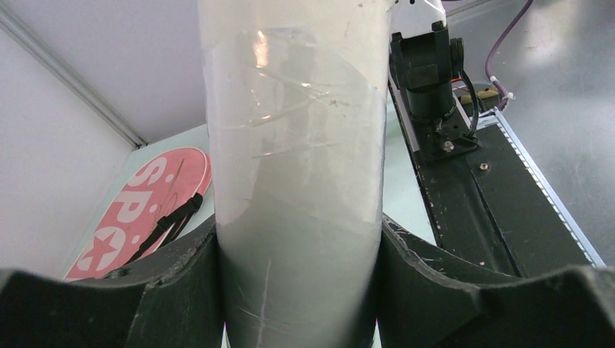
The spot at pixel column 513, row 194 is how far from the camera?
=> 0.357 meters
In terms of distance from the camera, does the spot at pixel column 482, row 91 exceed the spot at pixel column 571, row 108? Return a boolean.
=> true
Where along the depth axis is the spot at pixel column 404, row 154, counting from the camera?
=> 0.469 meters
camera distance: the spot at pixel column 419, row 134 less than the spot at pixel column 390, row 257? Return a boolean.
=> false
